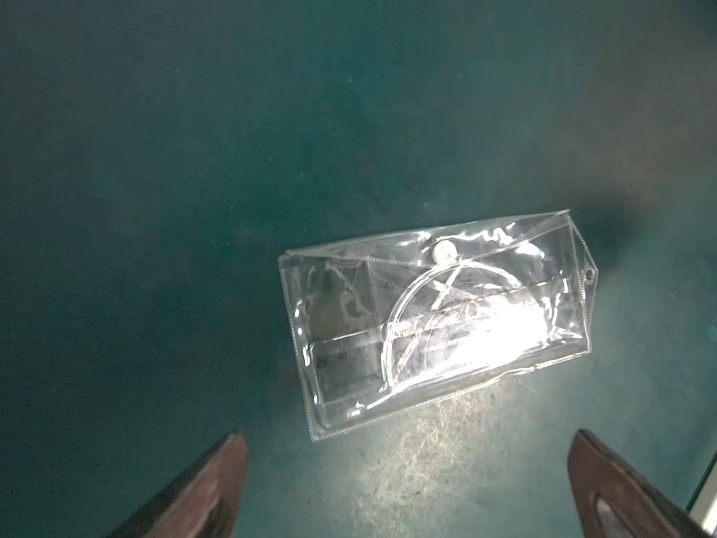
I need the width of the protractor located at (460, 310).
approx. 5.9 centimeters
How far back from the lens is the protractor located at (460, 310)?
approx. 18.8 centimeters
